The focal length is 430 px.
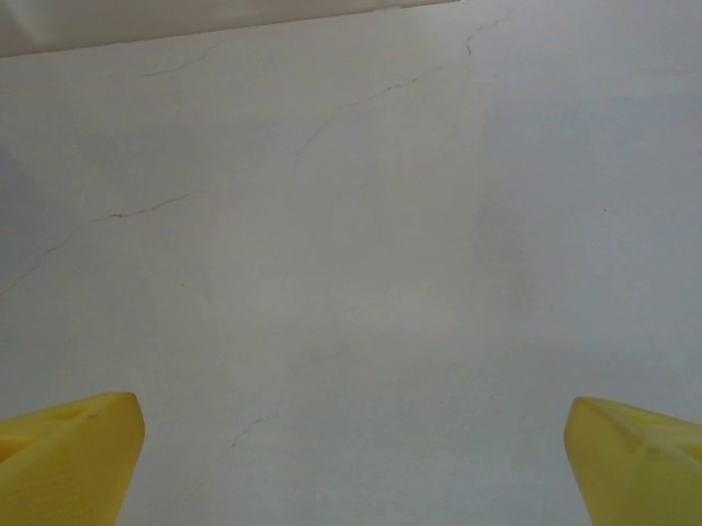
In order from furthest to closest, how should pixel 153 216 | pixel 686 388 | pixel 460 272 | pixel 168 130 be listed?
pixel 168 130 → pixel 153 216 → pixel 460 272 → pixel 686 388

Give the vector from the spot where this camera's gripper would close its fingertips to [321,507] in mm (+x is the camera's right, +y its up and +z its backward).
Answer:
(-10, -47, -47)

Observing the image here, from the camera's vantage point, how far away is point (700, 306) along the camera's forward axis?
0.160 meters

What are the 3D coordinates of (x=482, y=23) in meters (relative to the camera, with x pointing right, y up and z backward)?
(0.098, 0.177, -0.316)

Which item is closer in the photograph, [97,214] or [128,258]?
[128,258]

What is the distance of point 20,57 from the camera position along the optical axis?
0.433 meters

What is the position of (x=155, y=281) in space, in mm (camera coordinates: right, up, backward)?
(-97, -9, -215)

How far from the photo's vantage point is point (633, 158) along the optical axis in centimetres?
21.0

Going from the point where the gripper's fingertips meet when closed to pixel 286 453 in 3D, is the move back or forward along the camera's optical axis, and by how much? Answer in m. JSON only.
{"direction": "forward", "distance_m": 0.060}

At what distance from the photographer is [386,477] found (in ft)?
0.470

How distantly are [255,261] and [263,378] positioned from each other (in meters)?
0.063

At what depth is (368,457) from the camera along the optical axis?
0.148 meters

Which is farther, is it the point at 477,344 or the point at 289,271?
the point at 289,271

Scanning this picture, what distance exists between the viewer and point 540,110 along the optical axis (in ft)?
0.802

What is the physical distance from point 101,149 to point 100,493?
281 mm

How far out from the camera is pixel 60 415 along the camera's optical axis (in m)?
0.079

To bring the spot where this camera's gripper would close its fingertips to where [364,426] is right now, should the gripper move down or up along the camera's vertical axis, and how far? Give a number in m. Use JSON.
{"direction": "down", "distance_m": 0.025}

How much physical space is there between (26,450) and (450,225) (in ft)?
0.577

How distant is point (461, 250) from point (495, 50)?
0.175m

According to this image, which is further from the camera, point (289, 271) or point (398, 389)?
point (289, 271)

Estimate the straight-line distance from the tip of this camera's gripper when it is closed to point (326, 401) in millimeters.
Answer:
72

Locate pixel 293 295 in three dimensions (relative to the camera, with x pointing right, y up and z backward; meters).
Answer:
(-0.025, -0.015, -0.195)

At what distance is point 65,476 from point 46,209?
253mm

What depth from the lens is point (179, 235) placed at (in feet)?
0.764

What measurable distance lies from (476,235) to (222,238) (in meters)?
0.128

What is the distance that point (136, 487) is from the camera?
0.509 feet

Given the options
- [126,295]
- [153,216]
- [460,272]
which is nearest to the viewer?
[460,272]
